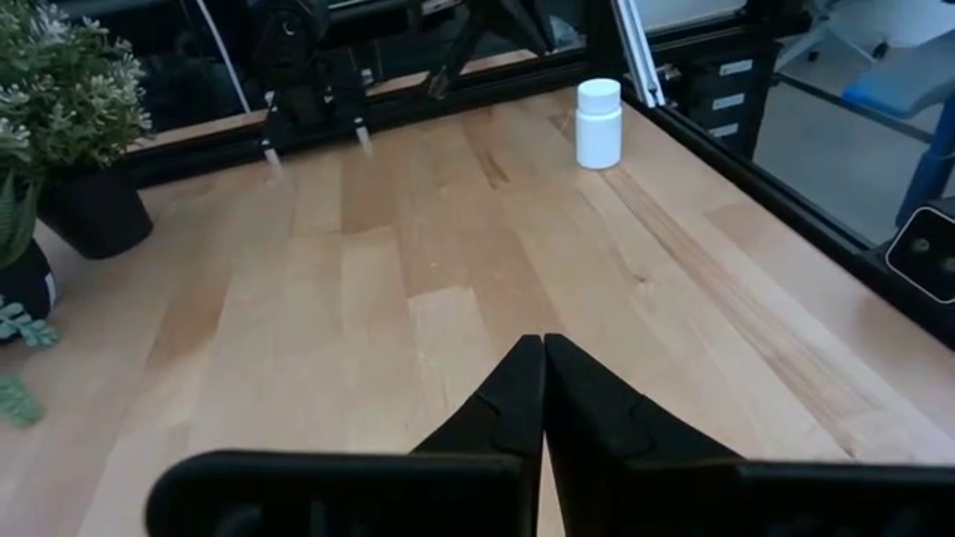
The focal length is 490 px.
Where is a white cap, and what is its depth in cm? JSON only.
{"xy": [599, 91], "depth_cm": 41.1}
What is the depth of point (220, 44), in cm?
78.3
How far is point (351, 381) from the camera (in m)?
0.30
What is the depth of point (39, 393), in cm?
32.7
